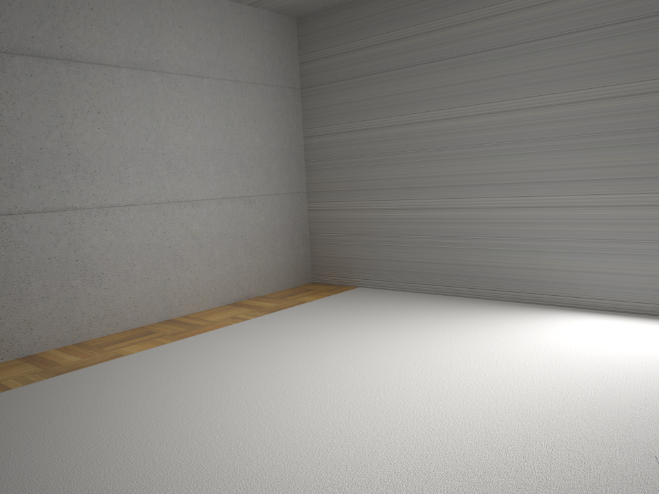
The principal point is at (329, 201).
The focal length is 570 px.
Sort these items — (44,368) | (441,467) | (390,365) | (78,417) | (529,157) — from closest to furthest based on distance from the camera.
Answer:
(441,467) → (78,417) → (390,365) → (44,368) → (529,157)

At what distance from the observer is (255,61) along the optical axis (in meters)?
6.20

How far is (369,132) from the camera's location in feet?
20.1

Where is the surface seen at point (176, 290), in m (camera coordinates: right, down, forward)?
(-1.45, 0.84, 5.38)

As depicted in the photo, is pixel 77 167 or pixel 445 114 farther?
pixel 445 114

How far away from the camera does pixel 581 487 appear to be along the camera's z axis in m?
2.13

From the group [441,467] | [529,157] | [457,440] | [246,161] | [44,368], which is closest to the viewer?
[441,467]

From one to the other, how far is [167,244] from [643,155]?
4122 mm

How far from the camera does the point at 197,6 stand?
222 inches

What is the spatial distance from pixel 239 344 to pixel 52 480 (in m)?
1.98

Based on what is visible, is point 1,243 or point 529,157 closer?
point 1,243

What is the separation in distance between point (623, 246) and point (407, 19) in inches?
116

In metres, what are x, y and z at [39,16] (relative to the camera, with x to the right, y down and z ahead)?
(-2.28, -1.46, 4.48)

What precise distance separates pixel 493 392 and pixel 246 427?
1336mm

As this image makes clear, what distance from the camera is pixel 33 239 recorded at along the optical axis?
4406mm

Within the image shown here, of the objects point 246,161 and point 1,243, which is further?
point 246,161

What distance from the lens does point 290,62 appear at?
21.7 ft

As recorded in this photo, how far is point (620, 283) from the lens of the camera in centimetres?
459

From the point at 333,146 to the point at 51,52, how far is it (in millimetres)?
3018

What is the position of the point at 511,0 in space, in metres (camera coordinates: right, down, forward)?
(1.61, -1.78, 5.02)

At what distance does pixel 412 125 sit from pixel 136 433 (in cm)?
394

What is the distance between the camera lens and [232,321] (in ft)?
16.6

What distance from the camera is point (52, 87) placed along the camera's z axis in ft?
14.9
